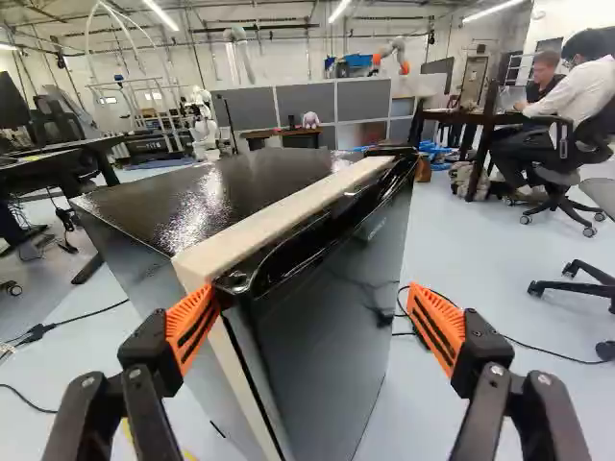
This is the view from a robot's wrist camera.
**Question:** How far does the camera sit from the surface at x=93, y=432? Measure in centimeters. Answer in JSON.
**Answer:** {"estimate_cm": 8.5}

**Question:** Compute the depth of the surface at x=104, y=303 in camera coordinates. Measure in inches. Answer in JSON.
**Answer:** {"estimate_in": 52.4}

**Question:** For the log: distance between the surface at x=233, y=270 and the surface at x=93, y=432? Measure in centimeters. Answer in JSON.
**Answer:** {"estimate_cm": 10.7}

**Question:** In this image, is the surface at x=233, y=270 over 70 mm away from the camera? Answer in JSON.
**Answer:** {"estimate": true}

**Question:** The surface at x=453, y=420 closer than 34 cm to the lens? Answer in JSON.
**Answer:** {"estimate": false}

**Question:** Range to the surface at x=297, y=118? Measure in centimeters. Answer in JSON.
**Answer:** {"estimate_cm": 325.4}

